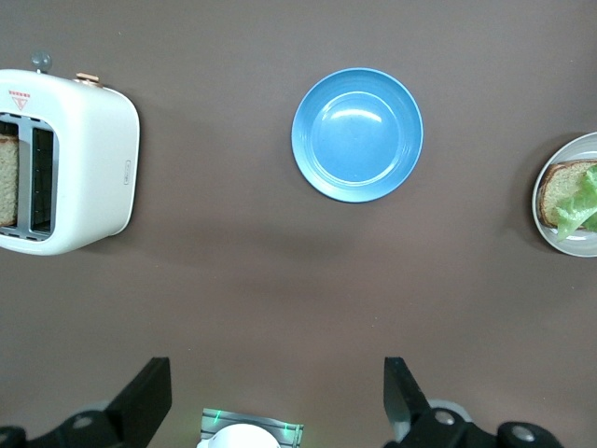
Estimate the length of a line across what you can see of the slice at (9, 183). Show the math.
Physical size ≈ 11.0 cm
Edge pixels: (9, 135), (9, 225)
Size in the image = 225 - 135 = 90 px
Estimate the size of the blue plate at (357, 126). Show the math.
Physical size ≈ 19.9 cm
Edge pixels: (357, 68), (357, 202)
Size in the image = 202 - 68 = 134 px
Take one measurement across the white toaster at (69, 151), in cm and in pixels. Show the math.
Physical size ≈ 21.4 cm
Edge pixels: (69, 79), (69, 250)
Size in the image = 250 - 79 = 171 px
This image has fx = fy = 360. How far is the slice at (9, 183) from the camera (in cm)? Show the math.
Depth = focal length · physical size / size in the image = 360 · 11.0 / 90 = 44.0 cm
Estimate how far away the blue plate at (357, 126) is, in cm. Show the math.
Depth = focal length · physical size / size in the image = 360 · 19.9 / 134 = 53.5 cm
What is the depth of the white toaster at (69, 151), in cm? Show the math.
Depth = focal length · physical size / size in the image = 360 · 21.4 / 171 = 45.1 cm
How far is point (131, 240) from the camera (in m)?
0.621
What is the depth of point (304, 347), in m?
0.658
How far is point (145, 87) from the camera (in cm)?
56.5
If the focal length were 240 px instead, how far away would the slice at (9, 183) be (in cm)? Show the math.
Depth = focal length · physical size / size in the image = 240 · 11.0 / 90 = 29.3 cm
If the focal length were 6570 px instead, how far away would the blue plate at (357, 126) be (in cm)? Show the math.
Depth = focal length · physical size / size in the image = 6570 · 19.9 / 134 = 975.7 cm
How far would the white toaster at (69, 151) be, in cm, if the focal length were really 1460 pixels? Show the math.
Depth = focal length · physical size / size in the image = 1460 · 21.4 / 171 = 182.7 cm
